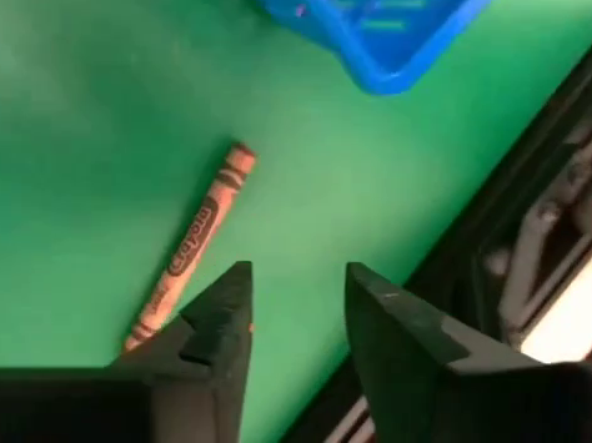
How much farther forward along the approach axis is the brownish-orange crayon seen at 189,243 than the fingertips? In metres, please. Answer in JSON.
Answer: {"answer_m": 0.028}
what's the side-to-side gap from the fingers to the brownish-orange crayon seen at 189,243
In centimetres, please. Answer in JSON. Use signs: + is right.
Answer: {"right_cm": -3.7}
